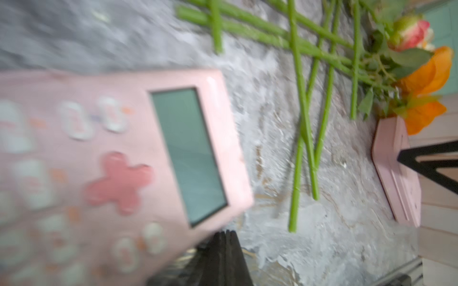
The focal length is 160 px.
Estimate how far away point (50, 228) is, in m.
0.051
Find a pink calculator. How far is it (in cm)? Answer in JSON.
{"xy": [124, 180], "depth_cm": 6.1}
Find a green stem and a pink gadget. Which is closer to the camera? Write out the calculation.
Green stem: pixel (356, 13), depth: about 20.8 cm
Pink gadget: pixel (399, 180), depth: about 24.0 cm
Comparison: 20.8 < 24.0
Answer: green stem
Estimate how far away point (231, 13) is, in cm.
10.7
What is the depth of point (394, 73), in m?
0.227
